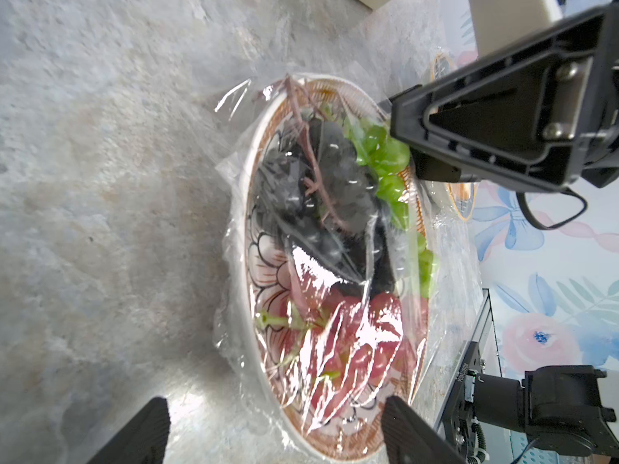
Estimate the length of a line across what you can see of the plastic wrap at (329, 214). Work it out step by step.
Actual size ≈ 16.9 cm
Opposite edges: (329, 76), (331, 459)
Size in the image = √((331 - 329)² + (459 - 76)²) = 383 px
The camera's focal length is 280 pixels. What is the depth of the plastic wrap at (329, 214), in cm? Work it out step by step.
Depth = focal length · actual size / size in the image = 280 · 16.9 / 383 = 12.4 cm
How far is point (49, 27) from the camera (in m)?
0.095
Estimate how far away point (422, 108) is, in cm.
12.0
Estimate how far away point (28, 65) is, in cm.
9.1
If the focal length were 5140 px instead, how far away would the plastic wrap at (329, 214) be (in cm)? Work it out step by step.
Depth = focal length · actual size / size in the image = 5140 · 16.9 / 383 = 226.8 cm
